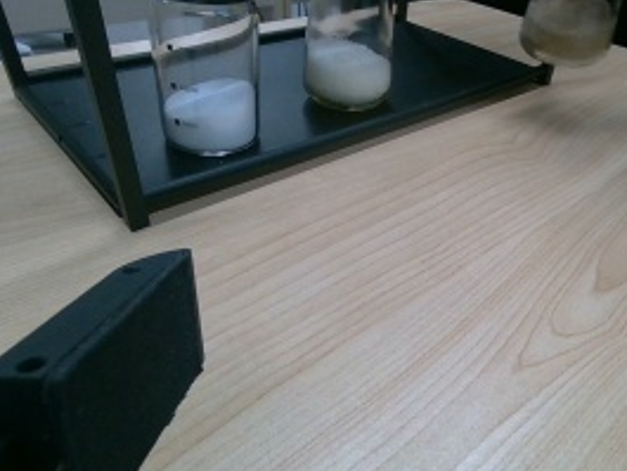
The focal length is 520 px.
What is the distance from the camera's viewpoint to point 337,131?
337 mm

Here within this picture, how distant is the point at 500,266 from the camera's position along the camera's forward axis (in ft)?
0.821

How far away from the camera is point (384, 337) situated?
213 mm

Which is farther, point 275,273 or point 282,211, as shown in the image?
point 282,211

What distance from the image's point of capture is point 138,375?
0.255 ft

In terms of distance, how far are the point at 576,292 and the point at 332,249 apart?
4.78 inches

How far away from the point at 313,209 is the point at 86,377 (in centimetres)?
22.8

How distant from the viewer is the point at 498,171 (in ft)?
1.073

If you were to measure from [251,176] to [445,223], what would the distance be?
0.382ft

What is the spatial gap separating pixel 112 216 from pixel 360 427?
0.575ft

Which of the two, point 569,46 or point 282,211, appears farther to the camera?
point 569,46

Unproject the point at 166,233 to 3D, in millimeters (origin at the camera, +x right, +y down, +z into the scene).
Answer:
(-73, -1, 271)

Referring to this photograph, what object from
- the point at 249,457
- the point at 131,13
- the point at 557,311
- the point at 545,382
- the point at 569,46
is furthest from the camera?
the point at 131,13

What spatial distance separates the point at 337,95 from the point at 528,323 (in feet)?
0.718

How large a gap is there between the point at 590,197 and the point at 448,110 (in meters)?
0.138

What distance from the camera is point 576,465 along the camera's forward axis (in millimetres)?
165

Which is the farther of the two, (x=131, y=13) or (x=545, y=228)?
(x=131, y=13)

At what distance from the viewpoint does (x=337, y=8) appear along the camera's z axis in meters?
0.340

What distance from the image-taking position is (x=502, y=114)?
0.403 m

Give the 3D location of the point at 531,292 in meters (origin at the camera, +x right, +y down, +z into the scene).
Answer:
(0.104, 0.027, 0.234)

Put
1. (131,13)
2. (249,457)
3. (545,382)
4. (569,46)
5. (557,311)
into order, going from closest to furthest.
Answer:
(249,457), (545,382), (557,311), (569,46), (131,13)

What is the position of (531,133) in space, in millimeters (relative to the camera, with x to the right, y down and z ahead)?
(166, -78, 375)

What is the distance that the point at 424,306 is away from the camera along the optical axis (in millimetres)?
227
